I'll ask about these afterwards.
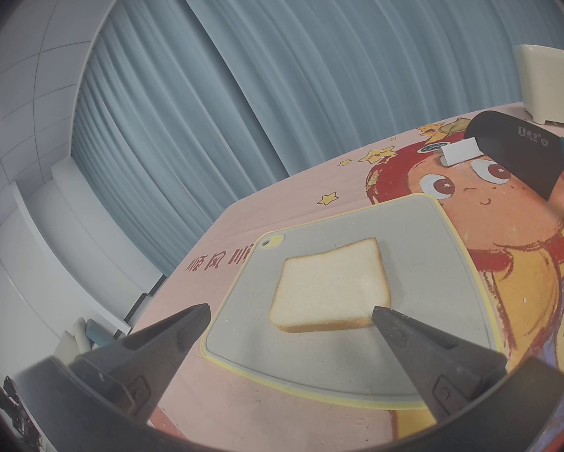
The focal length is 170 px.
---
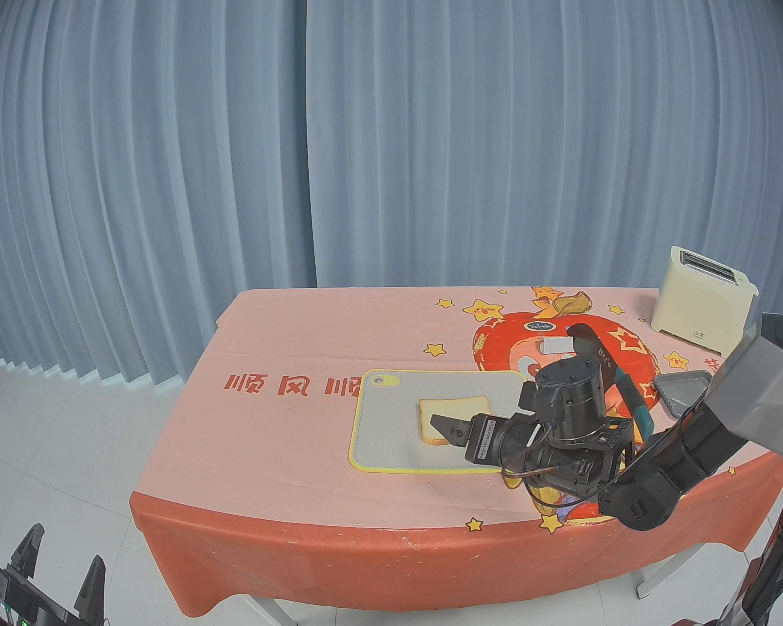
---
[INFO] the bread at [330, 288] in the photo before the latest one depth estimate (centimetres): 13
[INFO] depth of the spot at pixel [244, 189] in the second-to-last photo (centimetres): 118
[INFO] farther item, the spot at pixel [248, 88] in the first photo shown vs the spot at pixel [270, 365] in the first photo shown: spot at pixel [248, 88] in the first photo shown
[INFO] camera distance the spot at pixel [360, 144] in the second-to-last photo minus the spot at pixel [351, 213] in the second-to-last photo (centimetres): 59
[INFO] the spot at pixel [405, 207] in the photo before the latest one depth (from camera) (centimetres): 17
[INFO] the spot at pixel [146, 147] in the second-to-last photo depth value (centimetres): 116
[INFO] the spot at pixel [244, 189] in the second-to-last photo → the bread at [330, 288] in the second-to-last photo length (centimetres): 113
